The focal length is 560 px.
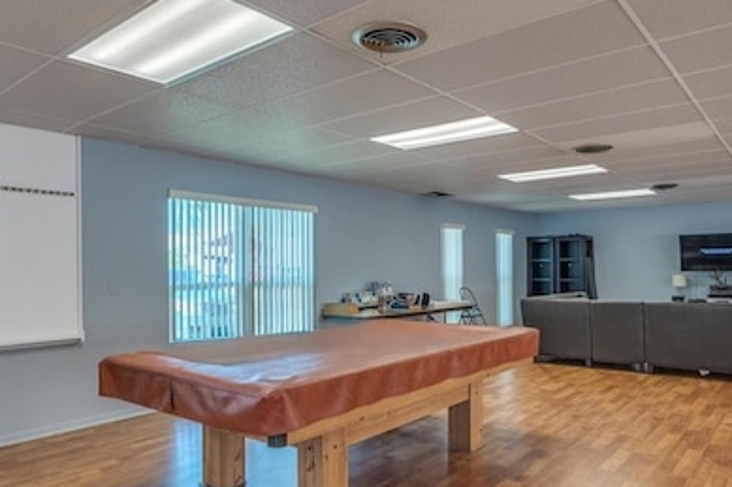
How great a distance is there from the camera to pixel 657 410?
4.71 meters

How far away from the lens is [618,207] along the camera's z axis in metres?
9.74

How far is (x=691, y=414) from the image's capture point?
4574 mm

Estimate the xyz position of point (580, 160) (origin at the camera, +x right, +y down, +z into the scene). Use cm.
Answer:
(210, -81, 542)

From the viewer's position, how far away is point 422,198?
26.2 ft

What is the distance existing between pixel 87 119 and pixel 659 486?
4376 mm

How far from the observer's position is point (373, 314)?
6348 millimetres

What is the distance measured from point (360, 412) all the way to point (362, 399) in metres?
0.07

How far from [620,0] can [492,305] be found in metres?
7.74

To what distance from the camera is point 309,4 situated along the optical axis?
2223mm

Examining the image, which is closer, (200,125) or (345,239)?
(200,125)

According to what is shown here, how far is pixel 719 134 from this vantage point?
170 inches

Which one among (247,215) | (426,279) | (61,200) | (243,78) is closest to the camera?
(243,78)

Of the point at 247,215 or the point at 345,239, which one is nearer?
the point at 247,215

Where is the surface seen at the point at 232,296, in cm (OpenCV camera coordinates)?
(-131, 52, 550)

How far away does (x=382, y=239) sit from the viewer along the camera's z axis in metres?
7.28

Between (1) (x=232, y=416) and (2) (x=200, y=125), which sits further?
(2) (x=200, y=125)

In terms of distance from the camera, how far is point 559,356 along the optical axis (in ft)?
23.1

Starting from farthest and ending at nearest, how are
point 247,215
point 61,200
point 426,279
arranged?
point 426,279
point 247,215
point 61,200

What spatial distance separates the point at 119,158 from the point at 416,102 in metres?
2.69

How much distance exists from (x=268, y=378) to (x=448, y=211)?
6.47 meters

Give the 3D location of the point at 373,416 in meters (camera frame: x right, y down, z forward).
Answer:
(0.04, 0.90, 2.86)

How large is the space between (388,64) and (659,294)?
28.1 feet
